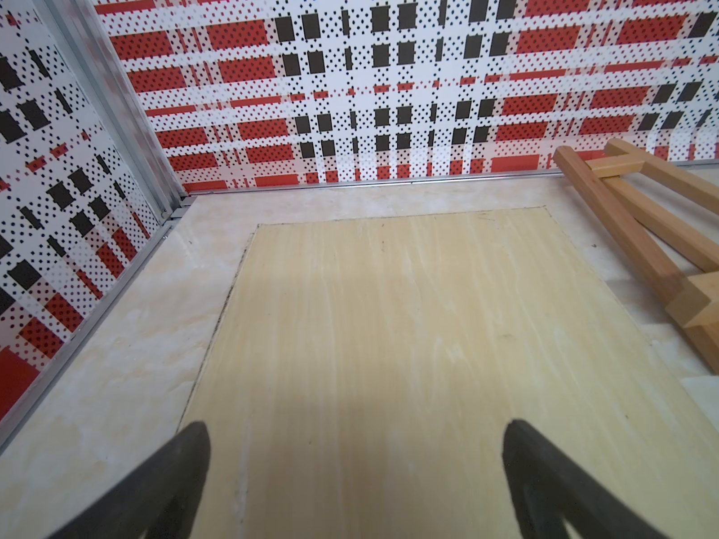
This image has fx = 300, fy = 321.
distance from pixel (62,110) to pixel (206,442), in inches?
Just about 16.4 in.

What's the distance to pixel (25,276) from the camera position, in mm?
It's 286 mm away.

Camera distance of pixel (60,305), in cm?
About 31.9 cm from the camera.

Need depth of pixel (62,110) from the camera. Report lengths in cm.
Its depth is about 32.3 cm.

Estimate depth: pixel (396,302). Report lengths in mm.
It's 256 mm away.

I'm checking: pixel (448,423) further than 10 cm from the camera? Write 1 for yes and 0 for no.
1

